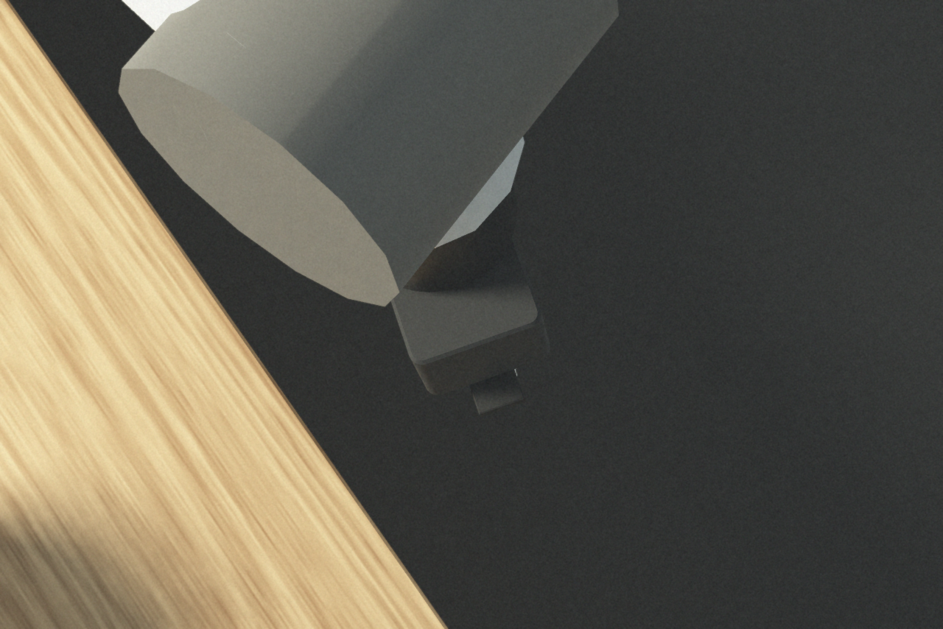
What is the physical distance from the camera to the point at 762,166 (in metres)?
1.929

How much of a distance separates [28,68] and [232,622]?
0.369 meters

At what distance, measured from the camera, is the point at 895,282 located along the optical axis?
1.898 m

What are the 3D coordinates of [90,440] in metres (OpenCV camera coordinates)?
(-0.222, 0.073, 1.060)

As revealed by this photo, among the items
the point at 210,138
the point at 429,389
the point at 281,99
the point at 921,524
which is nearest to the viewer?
the point at 281,99

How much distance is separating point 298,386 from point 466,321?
1.175 metres

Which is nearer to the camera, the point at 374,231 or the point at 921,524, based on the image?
the point at 374,231

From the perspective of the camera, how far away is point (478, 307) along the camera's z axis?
26.23 inches

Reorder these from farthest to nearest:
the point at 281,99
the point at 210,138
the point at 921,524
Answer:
the point at 921,524 > the point at 210,138 > the point at 281,99

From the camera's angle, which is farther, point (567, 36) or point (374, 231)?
point (567, 36)

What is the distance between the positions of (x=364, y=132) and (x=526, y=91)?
59 mm

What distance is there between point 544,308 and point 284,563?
855mm

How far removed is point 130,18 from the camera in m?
1.938

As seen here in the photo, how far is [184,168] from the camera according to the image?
0.561 meters

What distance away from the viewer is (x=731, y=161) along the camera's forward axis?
192.9cm

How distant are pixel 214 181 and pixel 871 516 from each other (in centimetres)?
137.7

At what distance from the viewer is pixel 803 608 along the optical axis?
1787 mm

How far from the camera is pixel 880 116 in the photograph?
6.414 feet

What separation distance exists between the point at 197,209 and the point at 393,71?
140.7 cm

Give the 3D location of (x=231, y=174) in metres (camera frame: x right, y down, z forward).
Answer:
(-0.071, -0.041, 0.534)

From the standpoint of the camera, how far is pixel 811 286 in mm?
1891

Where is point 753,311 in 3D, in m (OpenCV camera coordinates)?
(0.291, -0.003, 1.879)
